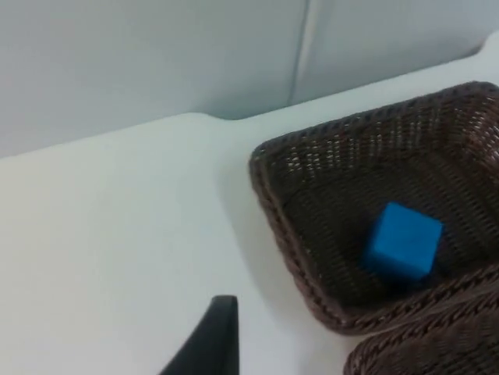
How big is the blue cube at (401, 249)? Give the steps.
Real size ≈ 5.8 cm
Opposite edges: (393, 273), (416, 211)
Apparent size = √((416 - 393)² + (273 - 211)²) = 66 px
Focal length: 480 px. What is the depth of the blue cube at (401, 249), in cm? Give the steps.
Depth = focal length · real size / apparent size = 480 · 5.8 / 66 = 42.2 cm
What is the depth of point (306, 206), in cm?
47.7
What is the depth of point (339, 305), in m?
0.377
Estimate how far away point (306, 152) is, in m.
0.461
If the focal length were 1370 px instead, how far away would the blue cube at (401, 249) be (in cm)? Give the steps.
Depth = focal length · real size / apparent size = 1370 · 5.8 / 66 = 120.4 cm
